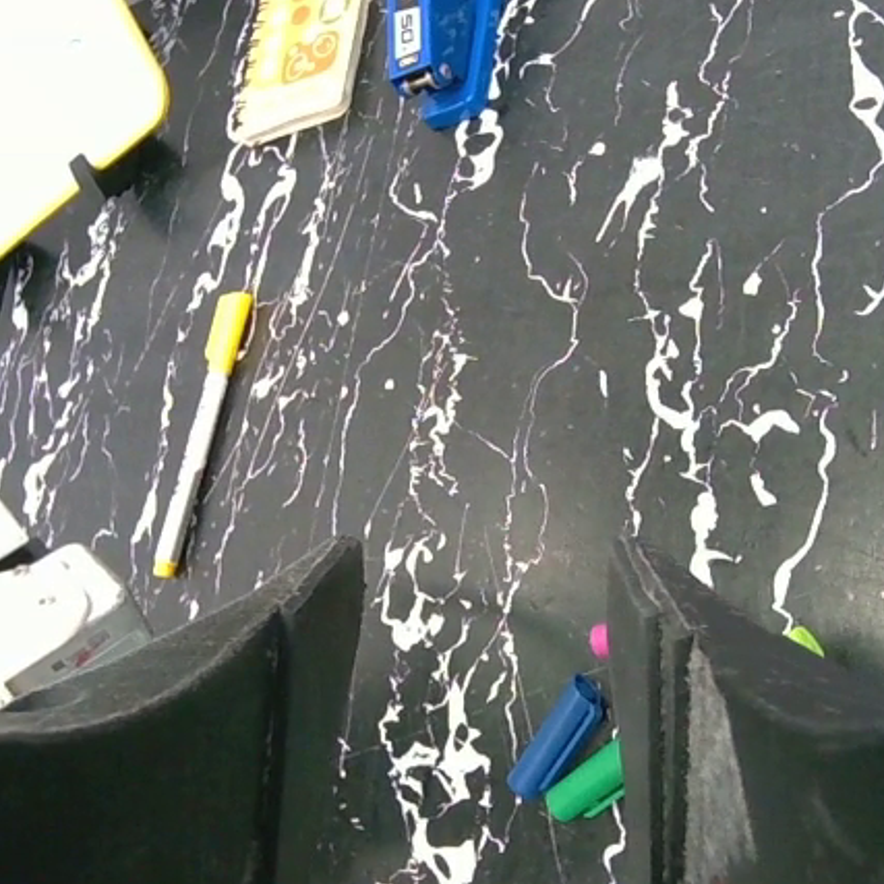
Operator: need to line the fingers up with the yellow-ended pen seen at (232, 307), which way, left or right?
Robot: left
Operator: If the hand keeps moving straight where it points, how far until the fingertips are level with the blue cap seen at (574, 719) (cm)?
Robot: 1.5
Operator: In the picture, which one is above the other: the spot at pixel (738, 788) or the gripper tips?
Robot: the gripper tips
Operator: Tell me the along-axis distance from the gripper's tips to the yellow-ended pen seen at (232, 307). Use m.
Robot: 0.232
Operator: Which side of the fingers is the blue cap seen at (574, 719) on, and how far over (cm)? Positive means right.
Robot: +2.3
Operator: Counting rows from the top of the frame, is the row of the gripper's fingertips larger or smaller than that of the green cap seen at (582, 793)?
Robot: smaller
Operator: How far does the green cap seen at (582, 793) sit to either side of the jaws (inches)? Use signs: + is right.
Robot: +1.0
